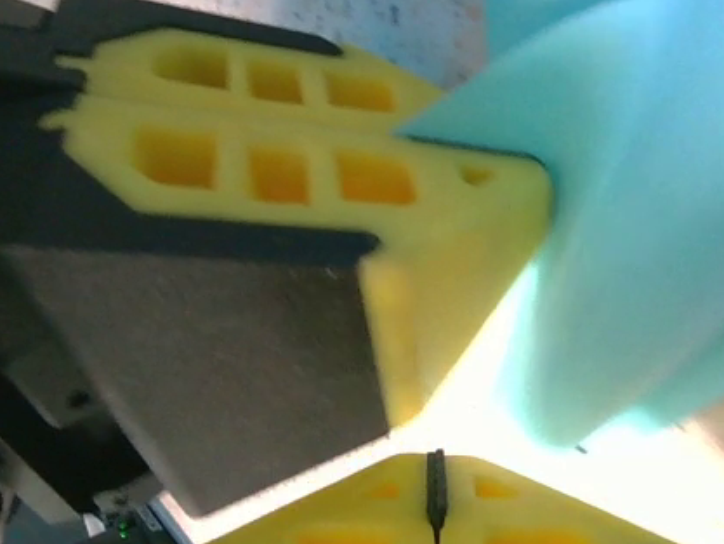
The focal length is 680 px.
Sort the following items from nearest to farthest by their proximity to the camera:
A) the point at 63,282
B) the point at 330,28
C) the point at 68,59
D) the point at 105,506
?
the point at 63,282, the point at 68,59, the point at 105,506, the point at 330,28

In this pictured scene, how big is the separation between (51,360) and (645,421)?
3.09 inches

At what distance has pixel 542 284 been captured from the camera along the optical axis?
0.104 metres

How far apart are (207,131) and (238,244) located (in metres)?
0.020

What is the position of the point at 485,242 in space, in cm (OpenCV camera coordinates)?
(1.6, -0.4, 8.4)

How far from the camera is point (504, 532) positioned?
0.226ft

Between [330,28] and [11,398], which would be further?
[330,28]

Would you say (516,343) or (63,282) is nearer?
(63,282)

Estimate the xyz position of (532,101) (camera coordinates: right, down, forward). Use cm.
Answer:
(2.3, -2.3, 8.9)

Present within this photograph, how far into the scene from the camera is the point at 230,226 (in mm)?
70

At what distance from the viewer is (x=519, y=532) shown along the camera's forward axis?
6.9cm

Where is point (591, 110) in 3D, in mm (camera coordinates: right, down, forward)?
(30, -21, 87)

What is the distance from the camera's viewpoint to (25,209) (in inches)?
2.64

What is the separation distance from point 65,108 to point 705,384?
86mm

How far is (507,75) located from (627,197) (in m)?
0.022

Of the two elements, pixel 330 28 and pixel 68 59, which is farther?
pixel 330 28

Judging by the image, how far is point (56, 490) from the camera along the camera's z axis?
0.326 ft

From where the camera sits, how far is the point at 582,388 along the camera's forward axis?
0.327 feet

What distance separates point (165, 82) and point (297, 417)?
0.150ft

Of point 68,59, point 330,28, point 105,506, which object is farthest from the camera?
point 330,28

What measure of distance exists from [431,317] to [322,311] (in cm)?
1.4

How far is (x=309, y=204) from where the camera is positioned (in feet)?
0.251

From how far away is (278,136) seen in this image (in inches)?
3.29
